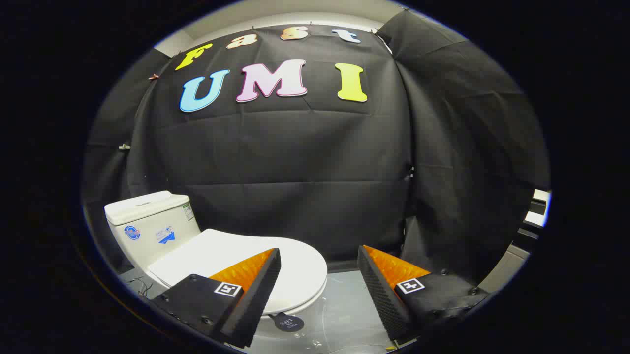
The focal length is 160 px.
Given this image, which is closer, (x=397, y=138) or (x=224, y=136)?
(x=224, y=136)

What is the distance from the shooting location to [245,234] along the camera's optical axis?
71.3 cm

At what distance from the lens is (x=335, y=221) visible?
78.1cm

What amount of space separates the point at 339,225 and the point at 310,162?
38.3 cm

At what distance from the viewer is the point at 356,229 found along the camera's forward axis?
0.81 m

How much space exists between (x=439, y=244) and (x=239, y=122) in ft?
4.01

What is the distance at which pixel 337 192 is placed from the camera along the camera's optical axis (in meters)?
0.77

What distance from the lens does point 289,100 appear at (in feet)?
2.24

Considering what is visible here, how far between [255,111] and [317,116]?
304 mm

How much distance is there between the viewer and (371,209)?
80.5 centimetres

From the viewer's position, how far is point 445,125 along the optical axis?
0.56 m

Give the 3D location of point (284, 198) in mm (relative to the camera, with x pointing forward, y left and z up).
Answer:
(731, 158, -78)

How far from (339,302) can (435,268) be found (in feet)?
1.83

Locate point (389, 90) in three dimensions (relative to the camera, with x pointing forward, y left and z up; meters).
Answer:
(0.733, -0.418, 0.635)

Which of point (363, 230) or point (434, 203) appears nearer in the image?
point (434, 203)

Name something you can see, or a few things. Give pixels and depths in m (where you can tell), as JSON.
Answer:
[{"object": "small label", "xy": [188, 211], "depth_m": 0.441}, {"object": "lid", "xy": [300, 268]}, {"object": "square black-and-white marker", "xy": [410, 285]}, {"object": "tank", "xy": [147, 225]}]

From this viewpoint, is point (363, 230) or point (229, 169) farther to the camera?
point (363, 230)

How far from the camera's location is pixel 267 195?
716 mm
